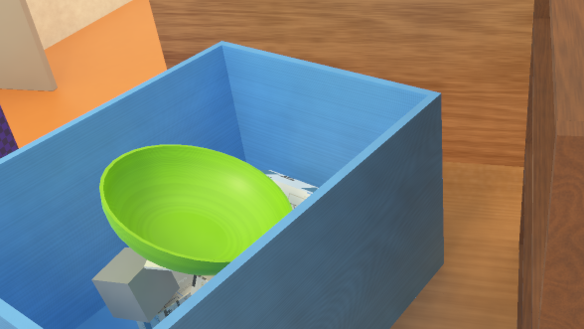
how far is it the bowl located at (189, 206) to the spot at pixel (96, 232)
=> 13.5 cm
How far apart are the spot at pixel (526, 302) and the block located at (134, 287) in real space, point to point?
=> 34.1 cm
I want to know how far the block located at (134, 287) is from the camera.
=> 61.9 cm
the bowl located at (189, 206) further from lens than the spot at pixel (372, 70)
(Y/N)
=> N
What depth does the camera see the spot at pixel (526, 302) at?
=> 50.1 cm
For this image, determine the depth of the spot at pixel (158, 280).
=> 64.3 cm
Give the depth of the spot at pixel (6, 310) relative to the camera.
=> 46.9 cm
